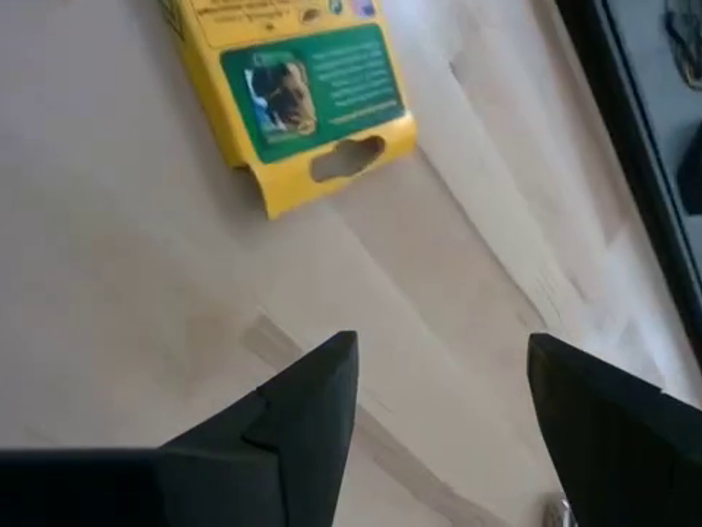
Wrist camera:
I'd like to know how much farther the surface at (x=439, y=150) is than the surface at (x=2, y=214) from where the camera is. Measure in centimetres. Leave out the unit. 7.9
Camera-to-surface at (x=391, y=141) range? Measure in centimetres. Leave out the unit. 17.2
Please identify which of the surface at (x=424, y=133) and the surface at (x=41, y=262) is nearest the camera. surface at (x=41, y=262)
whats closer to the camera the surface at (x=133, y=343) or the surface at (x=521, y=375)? surface at (x=133, y=343)
